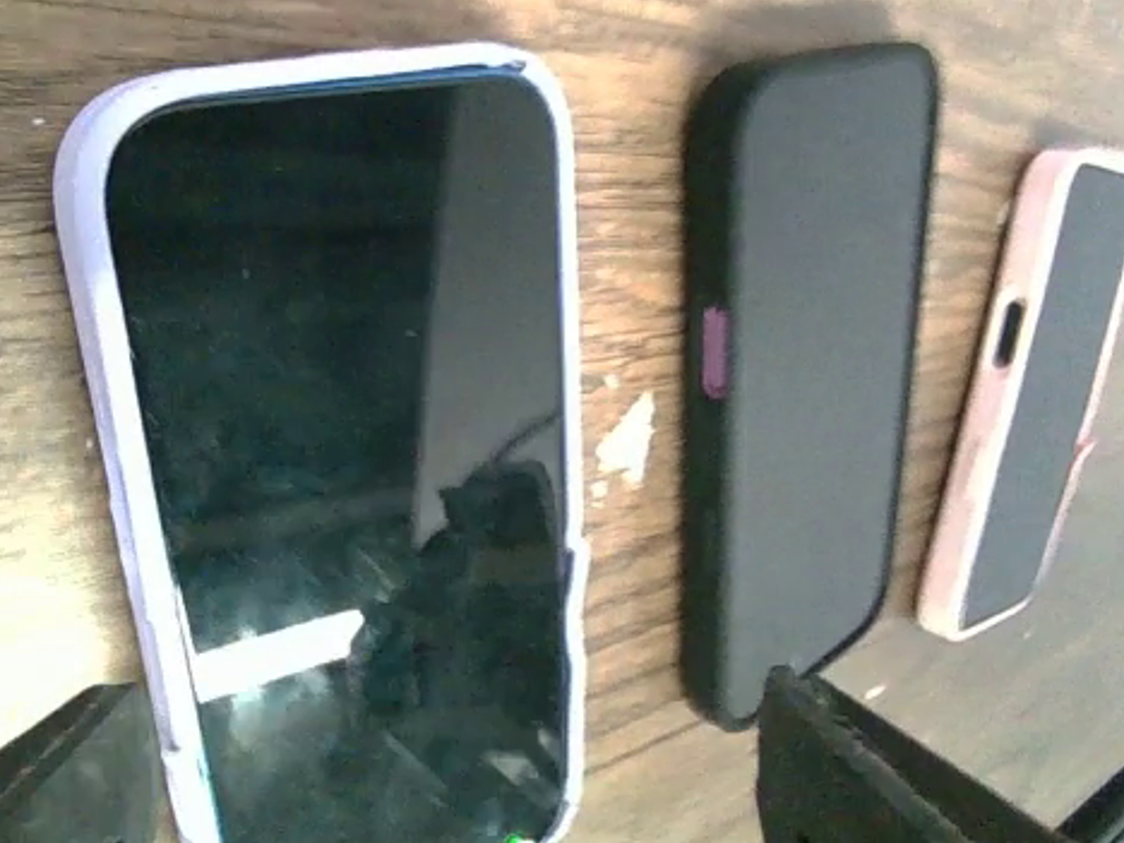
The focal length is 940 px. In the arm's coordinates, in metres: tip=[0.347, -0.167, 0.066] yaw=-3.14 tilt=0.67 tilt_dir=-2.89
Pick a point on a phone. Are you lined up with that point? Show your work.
Phone: at (1081, 198)
Where the gripper would land if lowered straight down: (257, 577)
Offset right in the picture ≈ 0.259 m
Offset up in the picture ≈ 0.037 m
Picture right, in the arm's axes = (cos(yaw), sin(yaw)) = (cos(-3.14), sin(-3.14)) = (-1.000, -0.002)
Picture up, in the arm's axes = (-sin(yaw), cos(yaw)) = (0.002, -1.000)
Move = offset right · picture right + offset up · picture up = 0.259 · (-1.000, -0.002) + 0.037 · (0.002, -1.000) = (-0.259, -0.038) m
Goal = tip + move = (0.347, -0.167) + (-0.259, -0.038) = (0.088, -0.205) m
Length of the move = √((-0.259)² + (-0.038)²) = 0.262 m
Lined up (within 0.02 m)? 0.262 ≥ 0.02, so no
